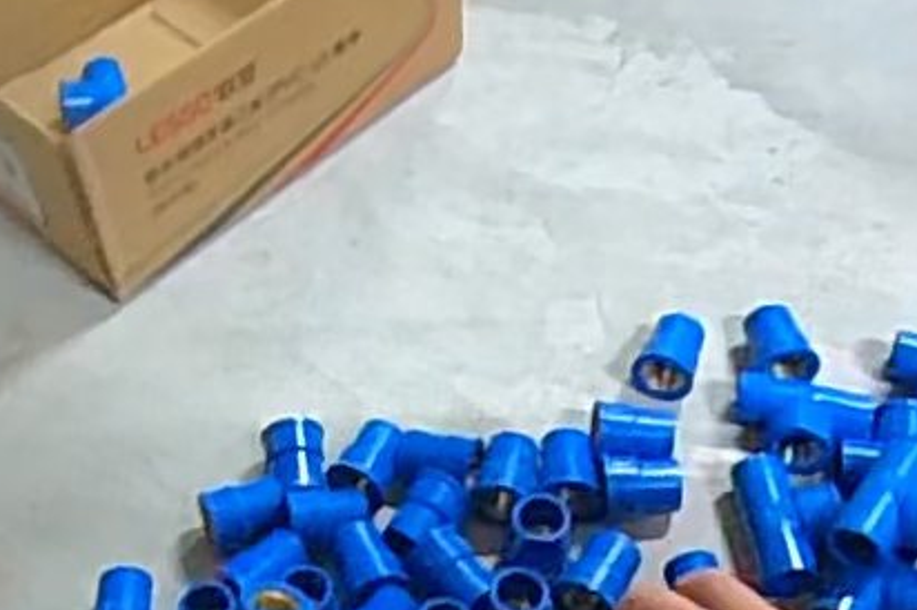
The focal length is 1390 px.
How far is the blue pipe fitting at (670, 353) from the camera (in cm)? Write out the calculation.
Opposite edges: (692, 316), (650, 401)
Real size ≈ 4.9 cm
Apparent size = sqrt((692 - 650)^2 + (401 - 316)^2) = 95 px
Distance from the camera = focal length * real size / apparent size = 1390 * 4.9 / 95 = 71.7 cm
